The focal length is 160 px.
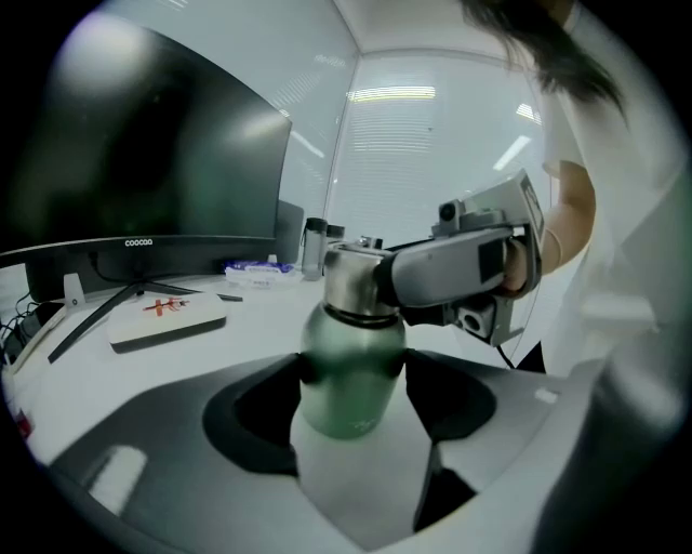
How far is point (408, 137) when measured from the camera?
2.136ft

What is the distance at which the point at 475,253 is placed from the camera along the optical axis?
0.062 m

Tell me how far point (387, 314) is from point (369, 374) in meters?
0.041

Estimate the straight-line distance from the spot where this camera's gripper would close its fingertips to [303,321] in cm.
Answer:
17.6

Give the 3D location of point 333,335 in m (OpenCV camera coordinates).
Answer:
(-0.008, 0.036, 0.092)

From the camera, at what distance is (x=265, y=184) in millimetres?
343

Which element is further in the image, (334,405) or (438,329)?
(438,329)

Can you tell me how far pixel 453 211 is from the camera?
131 mm

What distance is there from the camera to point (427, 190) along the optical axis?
66.7 cm

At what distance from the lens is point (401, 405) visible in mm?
133

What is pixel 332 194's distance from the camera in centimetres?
84.2

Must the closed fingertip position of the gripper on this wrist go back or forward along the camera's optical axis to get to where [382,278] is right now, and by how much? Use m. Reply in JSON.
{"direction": "back", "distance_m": 0.046}

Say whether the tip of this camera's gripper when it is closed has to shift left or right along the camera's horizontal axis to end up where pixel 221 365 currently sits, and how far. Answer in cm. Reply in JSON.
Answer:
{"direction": "left", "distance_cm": 14.1}

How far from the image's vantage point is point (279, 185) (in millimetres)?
386

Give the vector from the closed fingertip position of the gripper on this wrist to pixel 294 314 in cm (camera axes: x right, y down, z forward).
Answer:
(-10.4, 1.9, 17.3)

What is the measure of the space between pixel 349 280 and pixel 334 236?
1.723 ft

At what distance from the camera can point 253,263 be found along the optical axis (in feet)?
1.385

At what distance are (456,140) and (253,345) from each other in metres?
1.057

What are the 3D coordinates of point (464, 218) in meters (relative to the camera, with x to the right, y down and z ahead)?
(0.105, -0.051, 0.123)

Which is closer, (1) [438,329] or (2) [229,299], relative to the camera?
(2) [229,299]

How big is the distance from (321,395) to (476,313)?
130 mm

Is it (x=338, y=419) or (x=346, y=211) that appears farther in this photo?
(x=346, y=211)

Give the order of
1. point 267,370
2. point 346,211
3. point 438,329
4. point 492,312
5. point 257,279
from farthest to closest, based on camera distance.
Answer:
point 346,211 → point 257,279 → point 438,329 → point 492,312 → point 267,370

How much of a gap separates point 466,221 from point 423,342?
0.210 meters

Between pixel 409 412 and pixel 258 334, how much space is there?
0.204m

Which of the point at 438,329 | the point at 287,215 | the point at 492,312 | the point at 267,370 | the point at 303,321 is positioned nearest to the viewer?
the point at 267,370

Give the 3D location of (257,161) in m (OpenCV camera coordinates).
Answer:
(-0.205, -0.259, 0.301)
